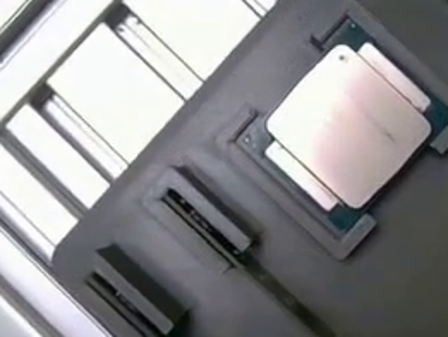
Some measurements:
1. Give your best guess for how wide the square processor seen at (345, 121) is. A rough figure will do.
It's about 4cm across.
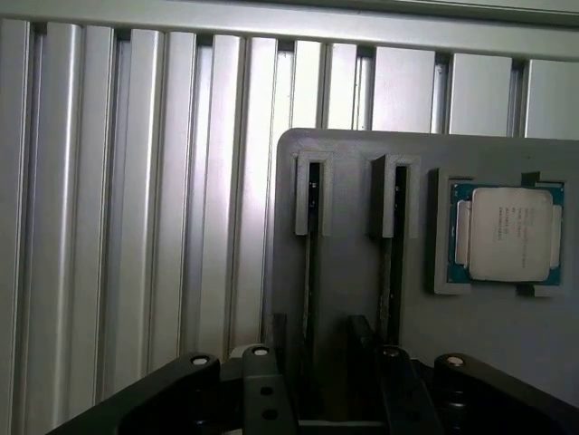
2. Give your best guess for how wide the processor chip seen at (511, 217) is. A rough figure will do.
It's about 4cm across.
